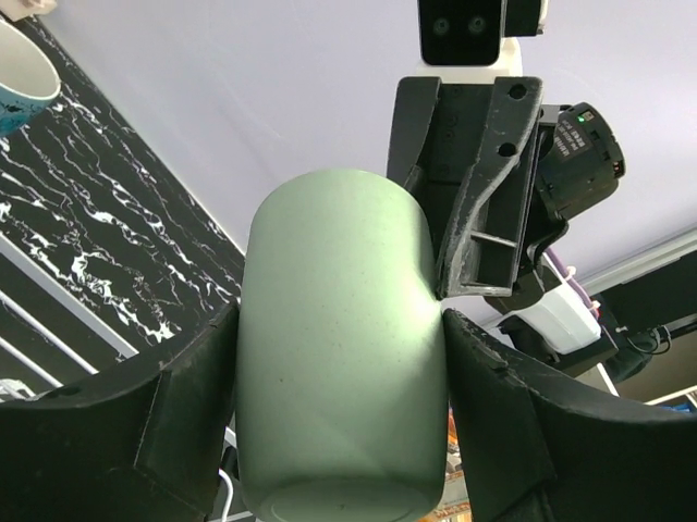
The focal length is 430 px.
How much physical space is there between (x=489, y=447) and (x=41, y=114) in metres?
0.577

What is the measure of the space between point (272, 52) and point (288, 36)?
0.032 meters

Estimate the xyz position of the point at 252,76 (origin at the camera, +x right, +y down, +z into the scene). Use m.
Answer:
(-0.148, -0.285, 0.639)

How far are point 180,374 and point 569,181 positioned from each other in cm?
25.5

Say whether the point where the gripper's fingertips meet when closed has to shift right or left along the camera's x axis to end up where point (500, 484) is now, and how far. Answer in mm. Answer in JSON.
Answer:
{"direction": "right", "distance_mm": 36}

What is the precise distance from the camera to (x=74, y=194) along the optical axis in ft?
1.509

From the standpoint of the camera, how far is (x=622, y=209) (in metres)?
0.712

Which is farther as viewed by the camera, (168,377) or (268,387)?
(268,387)

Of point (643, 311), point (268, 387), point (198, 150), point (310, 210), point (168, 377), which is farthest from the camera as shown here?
point (643, 311)

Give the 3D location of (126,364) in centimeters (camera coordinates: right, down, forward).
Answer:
(-4.9, 2.2, 9.2)

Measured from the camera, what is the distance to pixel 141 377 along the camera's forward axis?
0.083 meters

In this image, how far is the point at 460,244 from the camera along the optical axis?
5.83 inches

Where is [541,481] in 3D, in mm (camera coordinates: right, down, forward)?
(35, 39, 76)

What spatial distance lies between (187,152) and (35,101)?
35.5 centimetres

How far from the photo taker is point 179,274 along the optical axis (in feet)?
1.786

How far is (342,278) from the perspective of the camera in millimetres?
119

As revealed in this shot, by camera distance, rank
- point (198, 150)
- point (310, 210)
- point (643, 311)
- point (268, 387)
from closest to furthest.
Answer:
1. point (268, 387)
2. point (310, 210)
3. point (198, 150)
4. point (643, 311)

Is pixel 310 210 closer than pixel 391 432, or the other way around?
pixel 391 432

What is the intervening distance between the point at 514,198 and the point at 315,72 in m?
0.523

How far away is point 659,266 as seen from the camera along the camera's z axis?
2.601ft

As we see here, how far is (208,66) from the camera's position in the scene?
63.6cm

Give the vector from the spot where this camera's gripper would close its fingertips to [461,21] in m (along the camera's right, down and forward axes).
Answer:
(0.058, -0.143, 0.064)

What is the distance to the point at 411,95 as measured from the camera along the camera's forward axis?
0.207m

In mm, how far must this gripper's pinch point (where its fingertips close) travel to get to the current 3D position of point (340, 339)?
39

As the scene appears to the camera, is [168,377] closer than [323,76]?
Yes

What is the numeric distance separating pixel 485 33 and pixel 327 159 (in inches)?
19.52

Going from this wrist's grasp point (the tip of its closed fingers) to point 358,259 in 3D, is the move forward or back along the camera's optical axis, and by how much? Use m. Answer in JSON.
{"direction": "back", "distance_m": 0.025}
